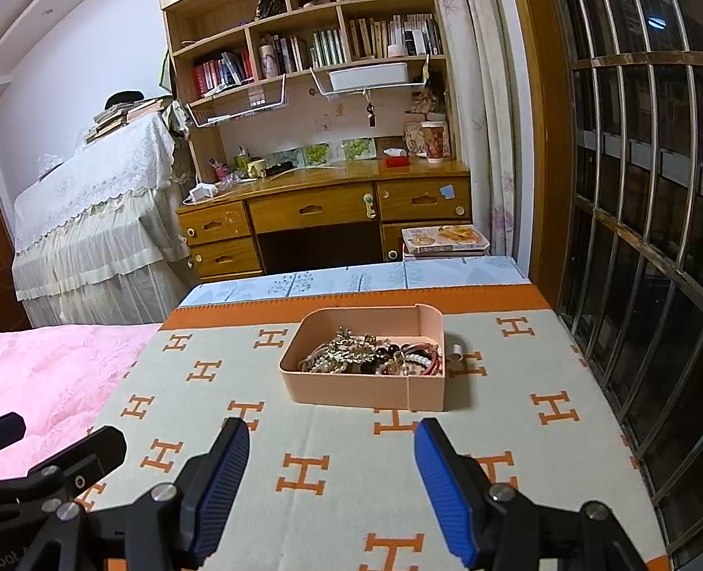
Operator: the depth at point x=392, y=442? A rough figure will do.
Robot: Approximately 1 foot
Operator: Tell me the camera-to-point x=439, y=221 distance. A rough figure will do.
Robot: Approximately 4 feet
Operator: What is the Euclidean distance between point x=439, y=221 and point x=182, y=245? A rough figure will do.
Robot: Approximately 4 feet
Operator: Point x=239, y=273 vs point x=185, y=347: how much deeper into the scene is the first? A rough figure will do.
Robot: Approximately 3 feet
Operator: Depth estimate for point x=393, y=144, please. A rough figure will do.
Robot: Approximately 5 feet
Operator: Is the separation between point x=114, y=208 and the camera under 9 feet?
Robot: Yes
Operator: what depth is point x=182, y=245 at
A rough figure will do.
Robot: Approximately 5 feet
